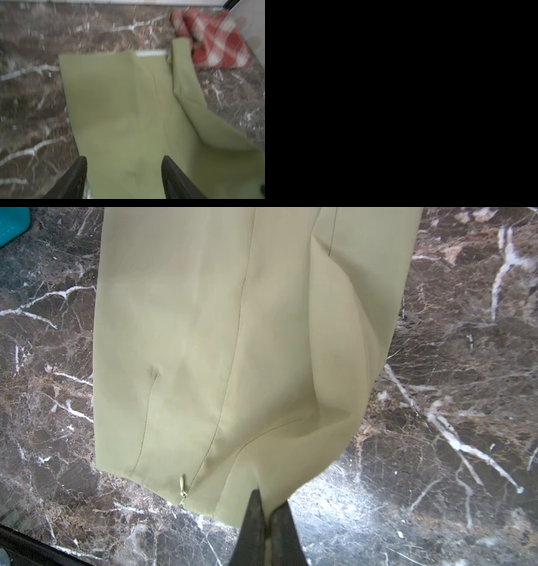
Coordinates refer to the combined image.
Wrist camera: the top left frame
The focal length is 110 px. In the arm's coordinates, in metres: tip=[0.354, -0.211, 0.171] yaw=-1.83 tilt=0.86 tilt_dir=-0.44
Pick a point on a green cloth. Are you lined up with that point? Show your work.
Green cloth: at (121, 106)
Where the gripper would land if lowered straight down: (108, 153)
Gap right in the image: about 0.027 m
Gap up in the image: about 0.098 m
Image right, in the arm's axes = (cos(yaw), sin(yaw)) = (cos(-1.83), sin(-1.83)) = (-0.256, -0.967)
Image up, in the arm's axes = (-sin(yaw), cos(yaw)) = (0.967, -0.256)
Move = gap right * image right + gap up * image up = 0.027 * (-0.256, -0.967) + 0.098 * (0.967, -0.256) = (0.088, -0.051) m
Target = tip + move = (0.354, -0.211) + (0.088, -0.051) = (0.442, -0.262) m
Length of the move = sqrt(0.088^2 + (-0.051)^2) = 0.102 m
Lined up (within 0.02 m)? 0.102 >= 0.02, so no
